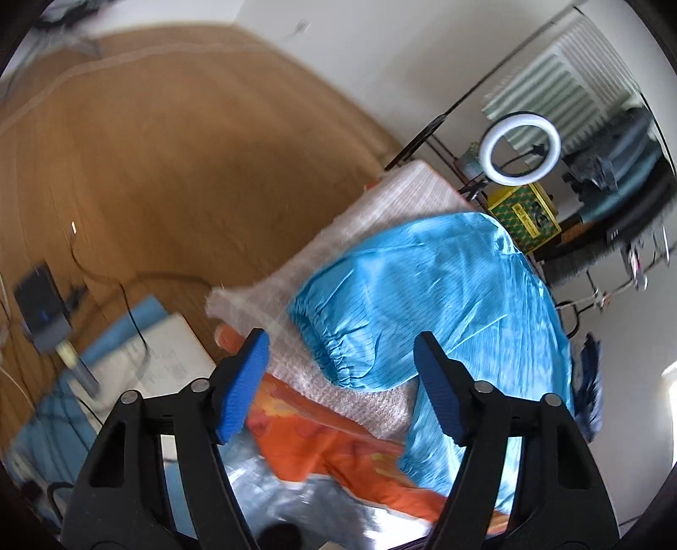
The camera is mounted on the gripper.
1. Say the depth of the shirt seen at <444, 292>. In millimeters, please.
329 mm from the camera.
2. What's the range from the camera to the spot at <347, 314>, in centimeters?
Roughly 20.9 cm.
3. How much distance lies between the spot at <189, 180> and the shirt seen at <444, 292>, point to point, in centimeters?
Best guess: 57.4 cm.
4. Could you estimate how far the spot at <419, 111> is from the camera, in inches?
It's about 50.5 in away.
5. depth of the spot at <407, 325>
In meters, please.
Somewhere near 0.270 m.
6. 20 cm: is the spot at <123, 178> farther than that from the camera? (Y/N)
Y
